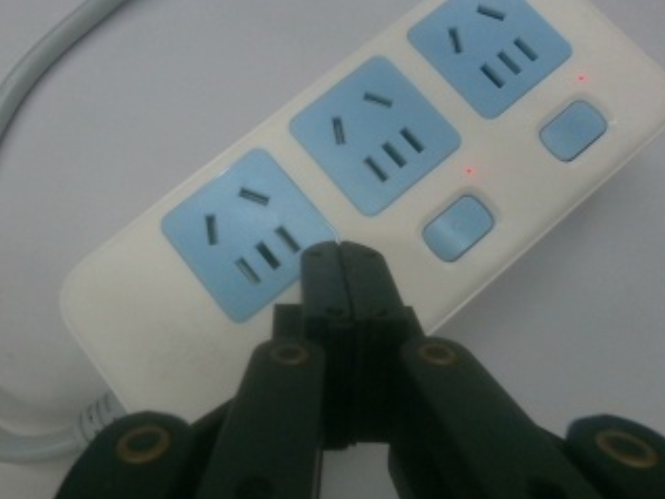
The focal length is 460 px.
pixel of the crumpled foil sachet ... Not in frame.
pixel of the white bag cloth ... Not in the image.
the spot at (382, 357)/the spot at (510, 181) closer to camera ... spot at (382, 357)
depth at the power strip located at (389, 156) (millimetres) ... 120
